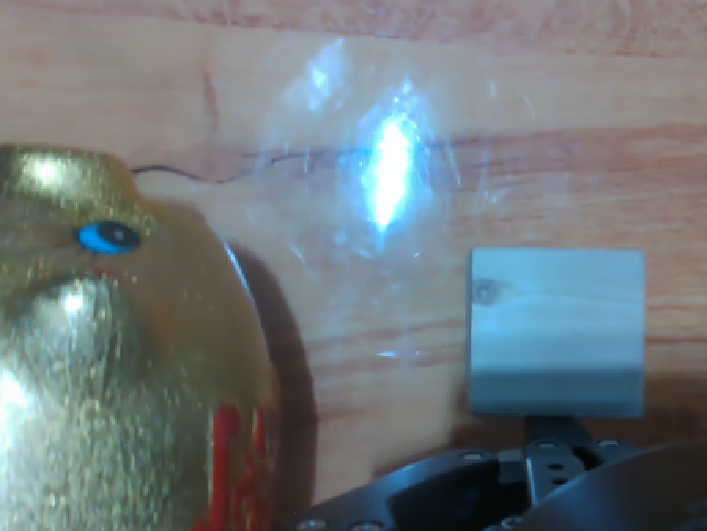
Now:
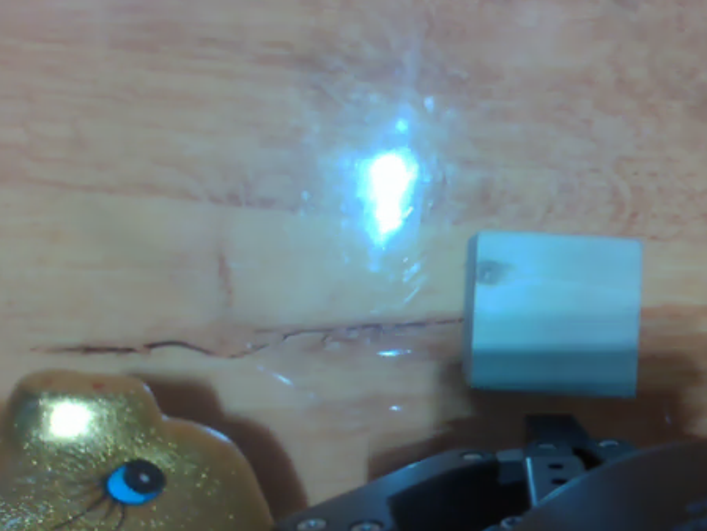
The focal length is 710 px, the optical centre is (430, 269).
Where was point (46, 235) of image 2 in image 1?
[30, 57]
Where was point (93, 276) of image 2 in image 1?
[78, 99]
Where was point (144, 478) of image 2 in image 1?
[118, 234]
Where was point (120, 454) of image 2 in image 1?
[94, 210]
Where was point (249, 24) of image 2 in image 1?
out of view
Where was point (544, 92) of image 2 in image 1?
out of view
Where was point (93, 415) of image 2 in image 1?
[68, 170]
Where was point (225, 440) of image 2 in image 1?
[207, 225]
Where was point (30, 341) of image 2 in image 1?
hidden
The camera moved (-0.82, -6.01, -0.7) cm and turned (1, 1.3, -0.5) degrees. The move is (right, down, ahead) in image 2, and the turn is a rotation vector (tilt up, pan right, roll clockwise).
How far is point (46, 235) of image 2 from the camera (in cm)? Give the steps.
Match in image 1: (30, 57)
Lens distortion: small
Corrected for the turn = (30, 57) rotated by (-1, -1.3, 0.5) degrees = (12, 64)
Disparity in y = 64 − 235 = -171 px
Pixels from centre = 64 − 269 = -205 px
Depth = (focal length × move down − pixels from centre × move ahead) / disparity = (710 × (-6.01) − (-205) × (-0.7)) / (-171) = (-4267.1 − 143.5) / (-171) = -4410.6 / (-171) = 25.8 cm
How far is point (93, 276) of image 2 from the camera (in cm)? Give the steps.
Match in image 1: (78, 99)
Lens distortion: small
Corrected for the turn = (78, 99) rotated by (-1, -1.3, 0.5) degrees = (61, 107)
Disparity in y = 107 − 276 = -169 px
Pixels from centre = 107 − 269 = -162 px
Depth = (focal length × move down − pixels from centre × move ahead) / disparity = (710 × (-6.01) − (-162) × (-0.7)) / (-169) = (-4267.1 − 113.4) / (-169) = -4380.5 / (-169) = 25.9 cm
